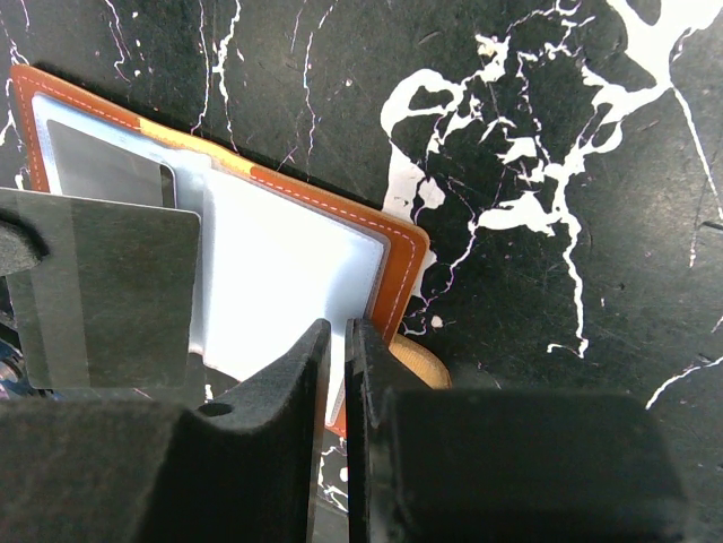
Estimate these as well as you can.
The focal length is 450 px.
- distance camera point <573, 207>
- 108 millimeters
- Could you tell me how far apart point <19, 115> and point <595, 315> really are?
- 217 millimeters
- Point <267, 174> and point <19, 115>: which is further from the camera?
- point <19, 115>
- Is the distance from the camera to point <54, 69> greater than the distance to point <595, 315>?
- yes
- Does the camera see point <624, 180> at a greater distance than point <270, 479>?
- yes
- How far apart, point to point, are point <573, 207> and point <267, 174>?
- 86 millimeters
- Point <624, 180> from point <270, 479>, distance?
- 96 millimeters
